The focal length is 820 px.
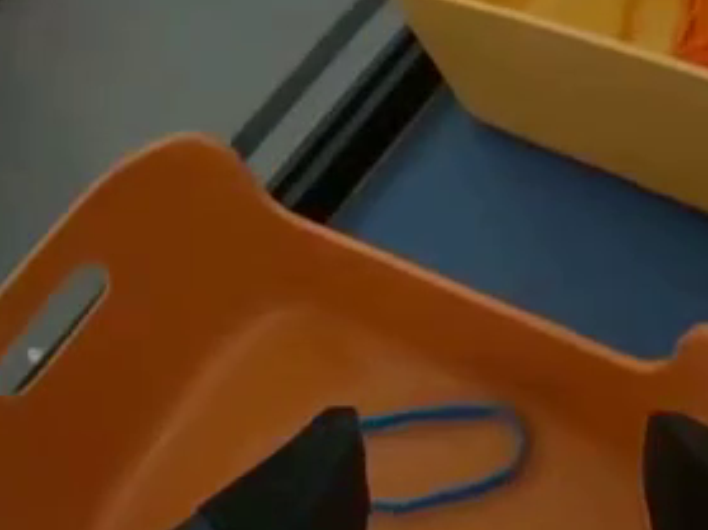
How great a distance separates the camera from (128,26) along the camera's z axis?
2.160 meters

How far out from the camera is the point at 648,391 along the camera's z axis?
0.190 metres

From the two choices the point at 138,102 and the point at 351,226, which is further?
the point at 138,102

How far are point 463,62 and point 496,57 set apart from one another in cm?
2.1

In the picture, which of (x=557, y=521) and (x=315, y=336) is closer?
(x=557, y=521)

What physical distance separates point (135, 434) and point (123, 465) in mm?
11

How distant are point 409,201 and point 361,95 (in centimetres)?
5.0

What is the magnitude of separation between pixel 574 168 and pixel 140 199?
0.484ft

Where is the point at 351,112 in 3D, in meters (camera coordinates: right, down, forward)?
(0.000, -0.059, 0.328)

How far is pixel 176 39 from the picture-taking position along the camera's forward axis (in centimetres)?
204.1

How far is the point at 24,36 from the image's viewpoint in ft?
7.676

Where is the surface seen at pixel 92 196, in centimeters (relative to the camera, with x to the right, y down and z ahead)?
(-7.6, -2.0, 25.4)

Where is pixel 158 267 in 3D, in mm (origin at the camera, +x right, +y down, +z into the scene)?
(-62, 1, 273)

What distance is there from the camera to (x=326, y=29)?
1841 mm

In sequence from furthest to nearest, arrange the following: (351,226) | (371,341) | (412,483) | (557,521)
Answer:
1. (351,226)
2. (371,341)
3. (412,483)
4. (557,521)

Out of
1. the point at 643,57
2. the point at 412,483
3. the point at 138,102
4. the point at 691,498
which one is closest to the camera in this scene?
the point at 691,498

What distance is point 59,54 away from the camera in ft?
7.252

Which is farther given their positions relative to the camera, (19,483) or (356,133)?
(356,133)

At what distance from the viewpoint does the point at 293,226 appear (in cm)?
25.9

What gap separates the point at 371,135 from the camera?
1.071ft

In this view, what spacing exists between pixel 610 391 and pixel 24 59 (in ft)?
7.657

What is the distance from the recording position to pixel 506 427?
244 mm

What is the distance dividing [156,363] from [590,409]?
14.6cm
